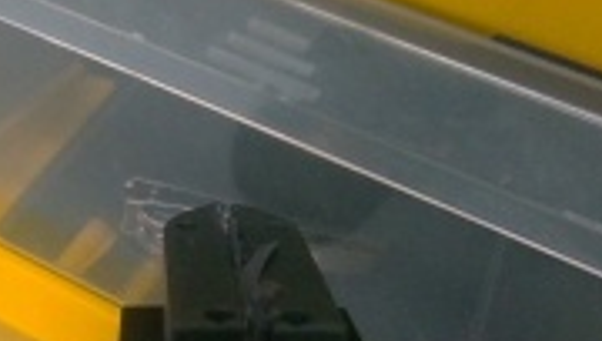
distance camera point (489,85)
3.0 inches
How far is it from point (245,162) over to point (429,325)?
1.4 inches
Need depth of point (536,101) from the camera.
3.0 inches
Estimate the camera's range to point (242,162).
4.1 inches
